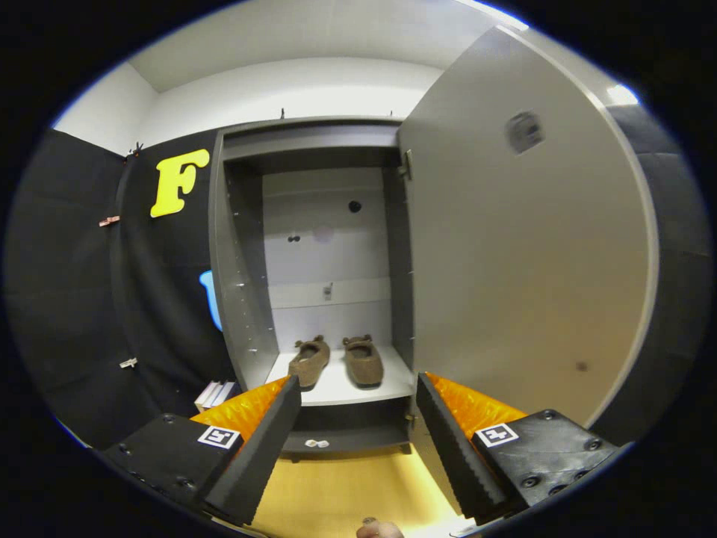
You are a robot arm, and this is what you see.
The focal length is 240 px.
Q: What's the depth to the spot at pixel (408, 205)? I need it in cm. Answer in JSON.
A: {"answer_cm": 40.4}
Q: which one closer to camera, the spot at pixel (332, 424) or the spot at pixel (232, 132)? Answer in JSON.
A: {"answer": "spot at pixel (232, 132)"}
Q: Figure out whether the spot at pixel (446, 243) or the spot at pixel (392, 404) is nearer the camera. Answer in JSON.
A: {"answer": "spot at pixel (446, 243)"}
Q: Could you work out the distance between the spot at pixel (232, 132) and the spot at pixel (332, 424)? I need it in cm. Answer in JSON.
A: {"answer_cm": 82.1}
Q: Does the camera see the spot at pixel (358, 404) at a greater distance than the spot at pixel (543, 369)? Answer in JSON.
A: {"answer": true}
Q: How much distance lies between the spot at pixel (358, 404) and the spot at pixel (392, 404), point to point? I need it in cm. Answer in JSON.
A: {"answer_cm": 10.4}
